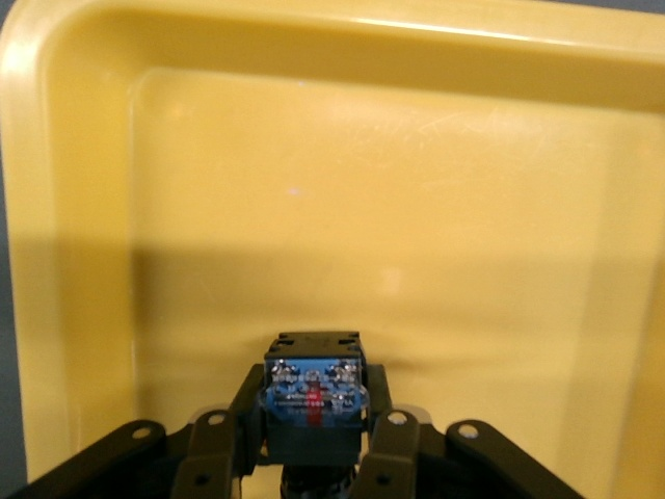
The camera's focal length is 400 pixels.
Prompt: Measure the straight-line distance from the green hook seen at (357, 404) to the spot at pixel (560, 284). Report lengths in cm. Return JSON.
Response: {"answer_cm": null}

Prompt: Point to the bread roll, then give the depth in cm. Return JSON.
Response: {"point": null, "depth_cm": null}

